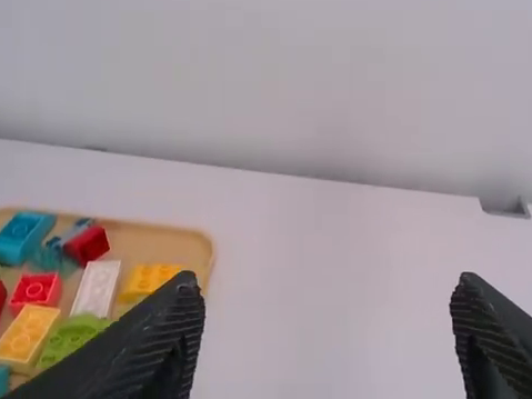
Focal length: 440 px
- sideways move to the red block at <34, 289>: Left: 11 inches.
- finger-to-white block at <96, 289> gap: 16 inches.
